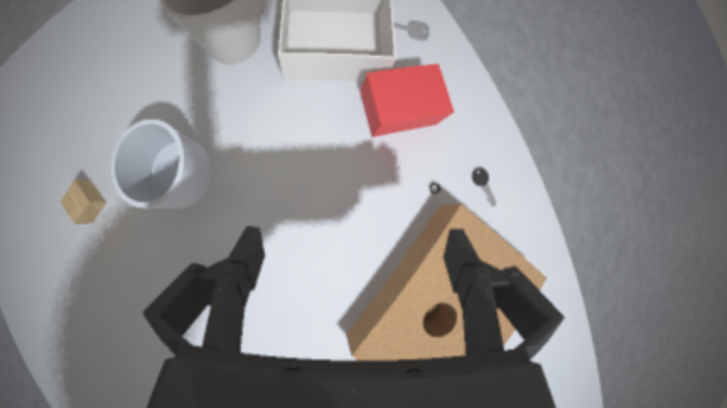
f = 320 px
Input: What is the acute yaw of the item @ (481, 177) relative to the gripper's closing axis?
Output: 53°.
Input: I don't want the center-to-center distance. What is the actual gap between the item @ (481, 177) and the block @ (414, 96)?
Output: 5.7 centimetres.
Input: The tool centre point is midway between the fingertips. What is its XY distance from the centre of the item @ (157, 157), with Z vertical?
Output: 15.2 centimetres.
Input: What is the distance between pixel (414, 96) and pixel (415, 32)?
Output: 9.9 centimetres.
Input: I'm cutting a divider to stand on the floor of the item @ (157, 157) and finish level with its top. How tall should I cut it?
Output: 6.1 centimetres.
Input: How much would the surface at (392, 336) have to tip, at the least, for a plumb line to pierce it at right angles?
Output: 0°.
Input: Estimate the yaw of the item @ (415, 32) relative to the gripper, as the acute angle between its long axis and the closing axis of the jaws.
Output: 9°.
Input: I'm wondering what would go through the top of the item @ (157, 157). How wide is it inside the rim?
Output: 5.8 centimetres.
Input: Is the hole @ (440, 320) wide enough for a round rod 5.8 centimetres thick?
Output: Nope.
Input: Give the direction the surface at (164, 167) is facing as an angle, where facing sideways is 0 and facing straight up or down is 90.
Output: 90°.
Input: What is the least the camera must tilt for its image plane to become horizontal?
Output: 9°.
